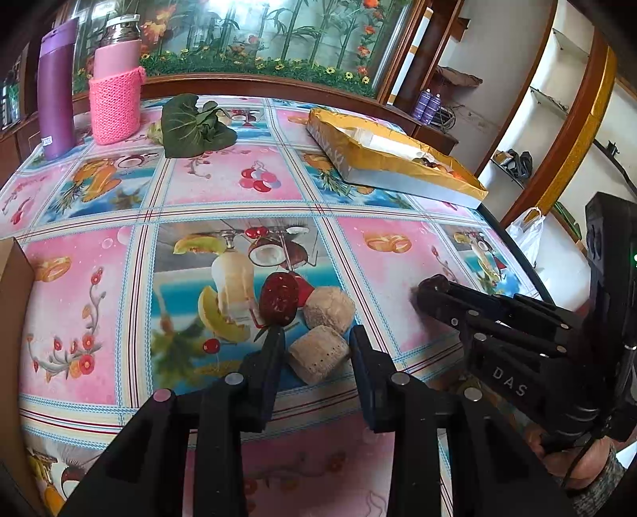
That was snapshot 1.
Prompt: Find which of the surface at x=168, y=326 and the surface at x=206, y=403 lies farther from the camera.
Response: surface at x=168, y=326

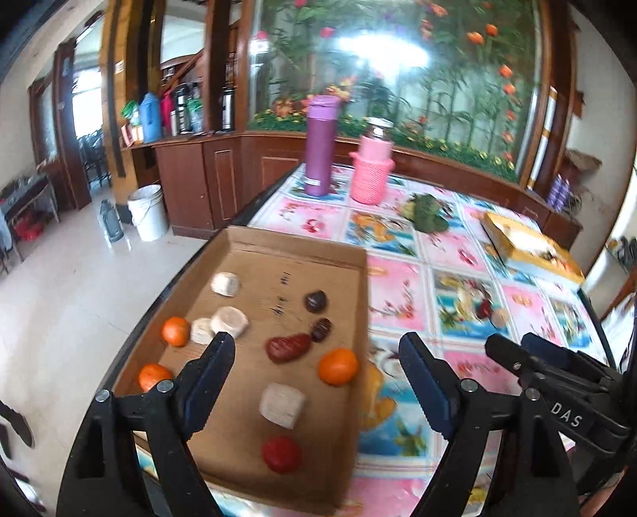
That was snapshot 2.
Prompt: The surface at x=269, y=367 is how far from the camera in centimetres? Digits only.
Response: 22.0

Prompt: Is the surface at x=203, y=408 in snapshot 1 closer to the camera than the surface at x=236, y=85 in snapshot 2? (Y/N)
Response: Y

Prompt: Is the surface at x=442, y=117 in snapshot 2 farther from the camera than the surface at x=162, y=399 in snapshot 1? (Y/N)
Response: Y

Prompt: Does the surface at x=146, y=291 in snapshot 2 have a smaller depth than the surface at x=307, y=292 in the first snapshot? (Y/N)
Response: N

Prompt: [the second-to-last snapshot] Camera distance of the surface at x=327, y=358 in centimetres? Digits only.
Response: 10.5

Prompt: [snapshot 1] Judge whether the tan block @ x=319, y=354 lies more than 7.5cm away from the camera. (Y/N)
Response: Y

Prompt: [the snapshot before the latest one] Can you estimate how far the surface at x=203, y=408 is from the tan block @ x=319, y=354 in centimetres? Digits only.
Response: 5.8

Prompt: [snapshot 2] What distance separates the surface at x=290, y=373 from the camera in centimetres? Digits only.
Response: 21.7

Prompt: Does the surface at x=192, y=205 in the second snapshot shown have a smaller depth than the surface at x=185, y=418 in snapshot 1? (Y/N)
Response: N

